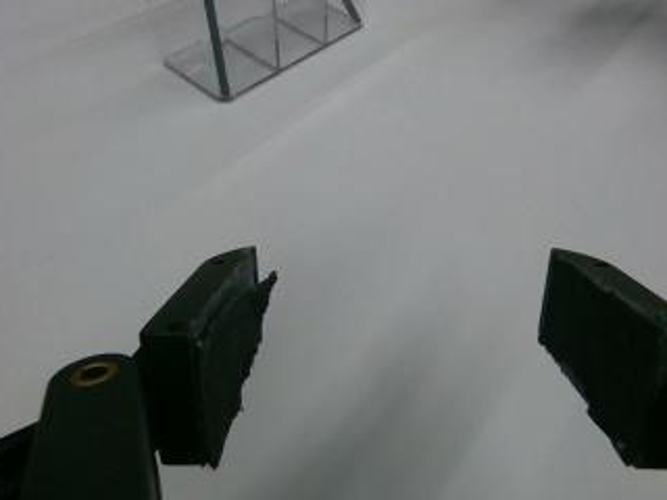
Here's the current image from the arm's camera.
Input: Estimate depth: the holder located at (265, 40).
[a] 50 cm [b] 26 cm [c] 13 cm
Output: [b]
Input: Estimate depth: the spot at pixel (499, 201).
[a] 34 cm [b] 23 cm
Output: [b]
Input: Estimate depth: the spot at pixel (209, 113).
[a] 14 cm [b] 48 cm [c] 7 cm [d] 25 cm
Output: [d]
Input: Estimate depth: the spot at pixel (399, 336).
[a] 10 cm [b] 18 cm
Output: [b]
